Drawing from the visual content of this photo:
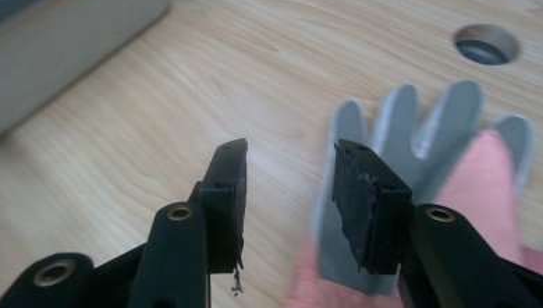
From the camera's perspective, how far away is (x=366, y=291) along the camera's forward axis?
5.31 inches

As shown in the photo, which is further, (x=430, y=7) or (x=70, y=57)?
(x=430, y=7)

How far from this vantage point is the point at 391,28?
0.272 metres

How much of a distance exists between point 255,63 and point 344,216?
0.199 m

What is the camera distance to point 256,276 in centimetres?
17.9

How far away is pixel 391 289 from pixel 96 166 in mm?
213

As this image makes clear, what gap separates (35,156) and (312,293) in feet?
0.775

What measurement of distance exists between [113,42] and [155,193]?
0.162 meters

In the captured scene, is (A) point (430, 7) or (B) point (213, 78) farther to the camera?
(A) point (430, 7)

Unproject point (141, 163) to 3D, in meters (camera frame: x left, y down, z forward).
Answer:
(0.098, 0.007, 0.223)

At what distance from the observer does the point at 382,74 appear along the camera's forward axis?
24.7 centimetres

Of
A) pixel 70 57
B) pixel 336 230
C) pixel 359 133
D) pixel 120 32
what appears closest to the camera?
pixel 336 230

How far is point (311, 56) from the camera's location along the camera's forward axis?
26.3 centimetres

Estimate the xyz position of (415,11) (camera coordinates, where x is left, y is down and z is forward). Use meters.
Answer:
(-0.133, -0.131, 0.281)

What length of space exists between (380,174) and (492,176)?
105mm

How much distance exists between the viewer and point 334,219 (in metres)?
0.159

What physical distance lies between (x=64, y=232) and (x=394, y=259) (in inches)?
8.41

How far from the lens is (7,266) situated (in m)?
0.193

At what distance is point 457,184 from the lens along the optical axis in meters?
0.153

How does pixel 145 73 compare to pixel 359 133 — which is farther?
pixel 145 73

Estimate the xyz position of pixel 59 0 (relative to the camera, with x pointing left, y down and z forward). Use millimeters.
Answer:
(160, -116, 220)

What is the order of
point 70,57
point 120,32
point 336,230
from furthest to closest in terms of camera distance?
point 120,32, point 70,57, point 336,230

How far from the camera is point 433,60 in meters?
0.250
